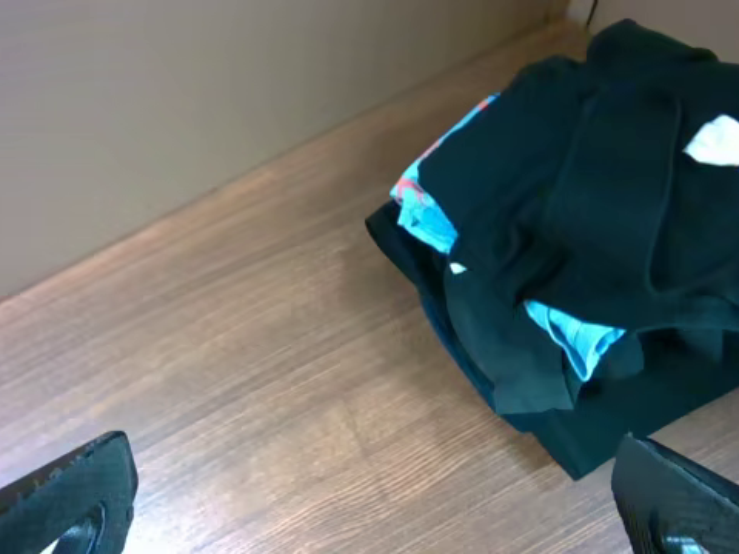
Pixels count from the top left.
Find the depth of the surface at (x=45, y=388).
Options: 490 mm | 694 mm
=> 490 mm
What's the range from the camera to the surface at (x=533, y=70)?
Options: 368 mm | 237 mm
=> 368 mm
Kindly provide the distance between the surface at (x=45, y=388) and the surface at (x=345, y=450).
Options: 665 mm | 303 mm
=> 303 mm
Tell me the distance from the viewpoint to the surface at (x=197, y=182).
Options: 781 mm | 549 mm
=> 549 mm
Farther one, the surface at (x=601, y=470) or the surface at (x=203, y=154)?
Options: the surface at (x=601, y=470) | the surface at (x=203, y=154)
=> the surface at (x=203, y=154)
